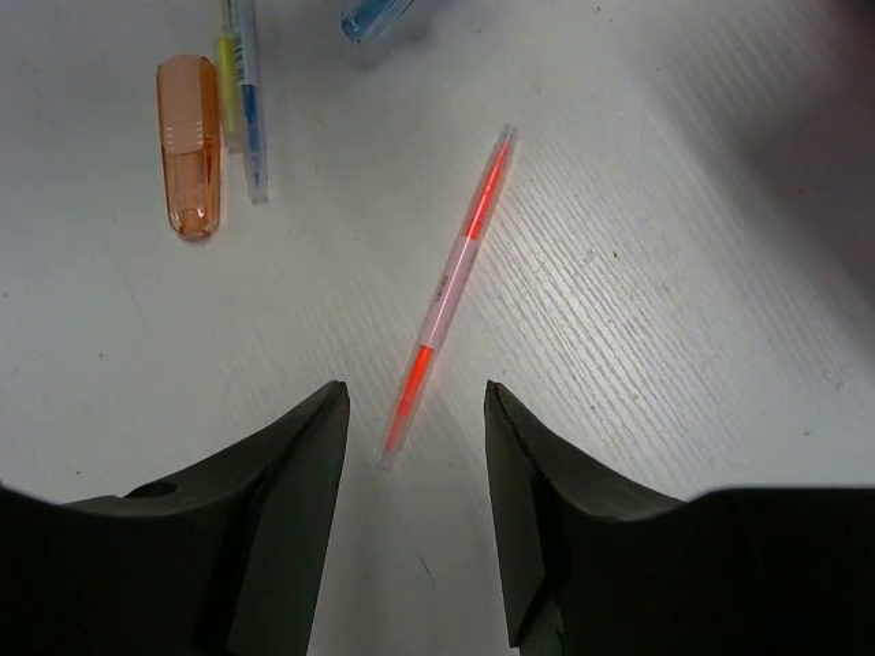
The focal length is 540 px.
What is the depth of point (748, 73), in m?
0.225
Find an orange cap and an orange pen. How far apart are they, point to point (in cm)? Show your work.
Orange cap: at (189, 115), depth: about 24.1 cm
Orange pen: at (447, 294), depth: about 22.1 cm
Gap in the image plane: about 14.4 cm
Depth gap = 24.1 - 22.1 = 2.0 cm
Distance = sqrt(gap in the image plane^2 + depth gap^2) = sqrt(14.4^2 + 2.0^2) = 14.5 cm
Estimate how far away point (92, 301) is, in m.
0.248
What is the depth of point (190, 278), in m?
0.243
